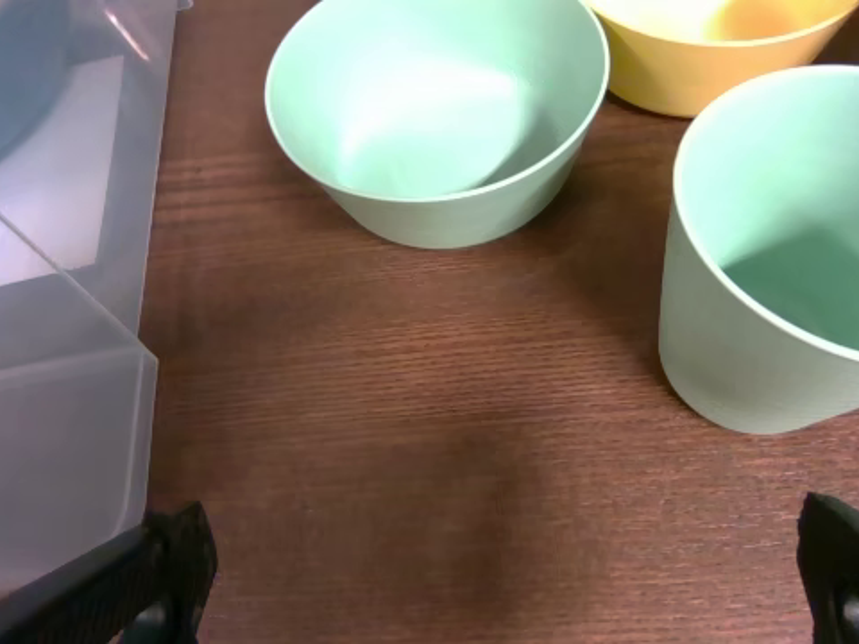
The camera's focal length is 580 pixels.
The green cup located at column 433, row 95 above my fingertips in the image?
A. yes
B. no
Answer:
A
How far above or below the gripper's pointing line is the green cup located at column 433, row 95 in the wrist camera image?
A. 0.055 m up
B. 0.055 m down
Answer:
A
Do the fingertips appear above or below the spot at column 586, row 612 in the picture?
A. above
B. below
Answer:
A
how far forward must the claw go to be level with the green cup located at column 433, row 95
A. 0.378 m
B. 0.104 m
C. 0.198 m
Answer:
C
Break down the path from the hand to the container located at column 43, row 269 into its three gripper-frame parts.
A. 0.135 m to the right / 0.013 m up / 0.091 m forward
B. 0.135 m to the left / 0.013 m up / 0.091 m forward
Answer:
B
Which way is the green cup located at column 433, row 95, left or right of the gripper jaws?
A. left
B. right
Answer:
A
